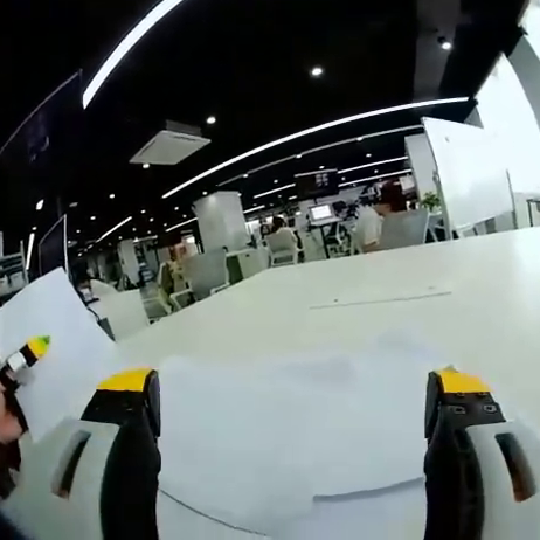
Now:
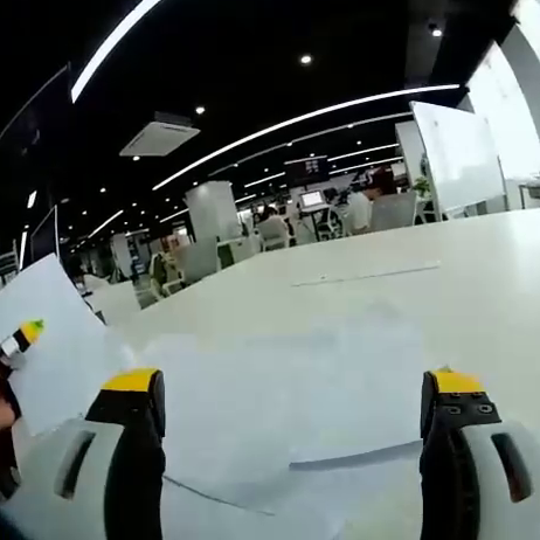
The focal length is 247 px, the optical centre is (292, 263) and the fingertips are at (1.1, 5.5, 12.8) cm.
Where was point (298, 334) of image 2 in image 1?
[312, 362]
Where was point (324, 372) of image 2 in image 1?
[338, 402]
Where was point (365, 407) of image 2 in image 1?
[380, 440]
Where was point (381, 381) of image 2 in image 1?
[395, 414]
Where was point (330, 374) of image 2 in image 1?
[344, 405]
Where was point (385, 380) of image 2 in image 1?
[399, 413]
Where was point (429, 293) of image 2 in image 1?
[442, 320]
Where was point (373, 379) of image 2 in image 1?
[387, 411]
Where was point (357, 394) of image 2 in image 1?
[371, 427]
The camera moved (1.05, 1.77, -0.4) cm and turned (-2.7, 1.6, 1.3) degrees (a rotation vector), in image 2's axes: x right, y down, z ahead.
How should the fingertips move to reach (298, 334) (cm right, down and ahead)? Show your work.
Match in image 1: (312, 362)
Lens distortion: too large to triangulate
Estimated depth: about 29.9 cm
Right of the camera: about 0.7 cm
Down from the camera: about 8.9 cm
From the fingertips = (right, down, depth) - fingertips = (0.7, 8.9, 29.9) - (1.1, 5.5, 12.8) = (-0.4, 3.4, 17.1) cm
Is that point where the fingertips would close? no
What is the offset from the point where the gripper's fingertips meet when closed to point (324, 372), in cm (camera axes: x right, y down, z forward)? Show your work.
Match in image 1: (338, 402)
Lens distortion: too large to triangulate
Estimated depth: about 20.9 cm
Right of the camera: about 2.9 cm
Down from the camera: about 9.9 cm
From the fingertips = (right, down, depth) - fingertips = (2.9, 9.9, 20.9) - (1.1, 5.5, 12.8) = (1.8, 4.4, 8.1) cm
Is that point where the fingertips would close? no
